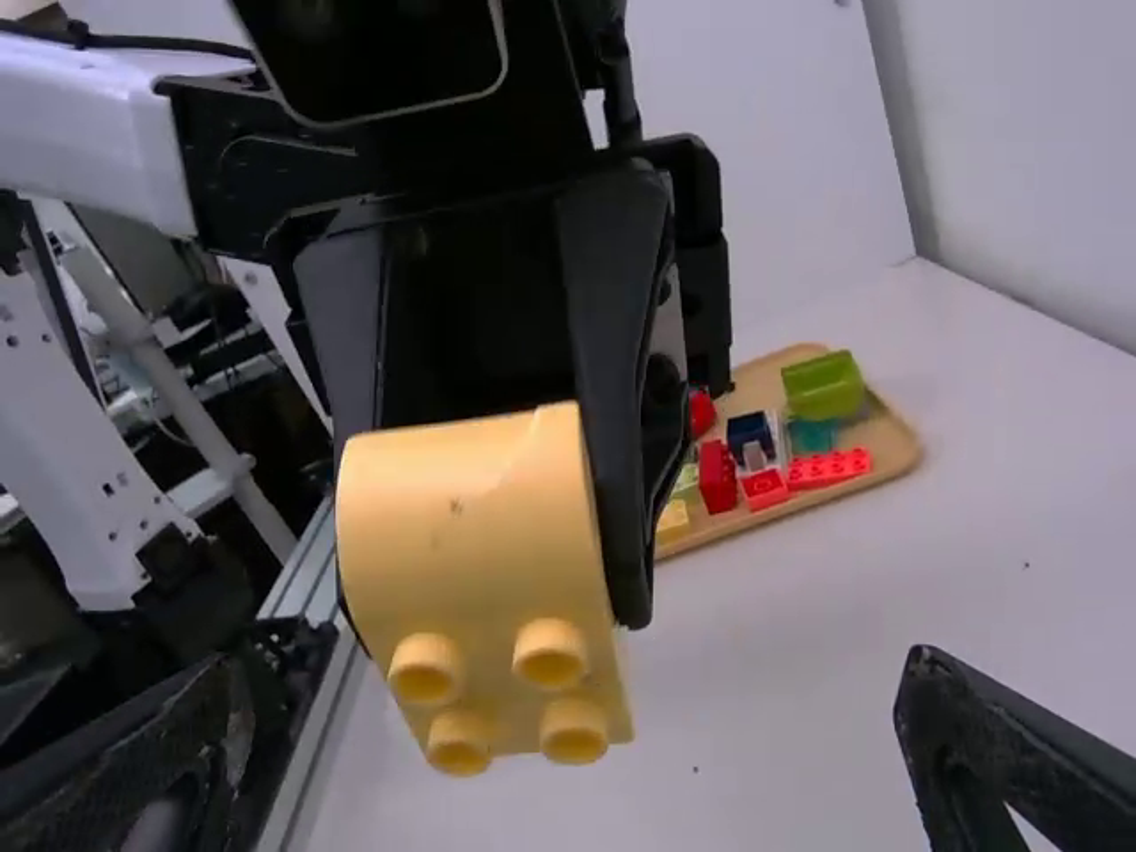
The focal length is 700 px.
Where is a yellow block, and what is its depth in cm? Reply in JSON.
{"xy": [471, 563], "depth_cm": 8.4}
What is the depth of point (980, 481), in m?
0.484
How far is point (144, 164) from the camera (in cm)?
23.9
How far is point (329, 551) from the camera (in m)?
0.804
